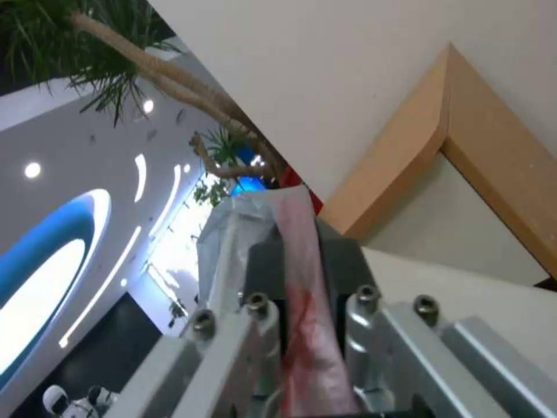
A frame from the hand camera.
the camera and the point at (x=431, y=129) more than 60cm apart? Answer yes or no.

No.

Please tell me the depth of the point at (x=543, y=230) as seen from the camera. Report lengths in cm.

Looks like 31.7cm.

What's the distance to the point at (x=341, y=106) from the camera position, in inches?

I'd say 26.9in.

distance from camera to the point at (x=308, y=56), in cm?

That's 66.9cm.

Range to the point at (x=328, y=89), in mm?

Estimated at 680mm.

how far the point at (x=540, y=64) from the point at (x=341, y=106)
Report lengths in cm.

The distance is about 36.3cm.

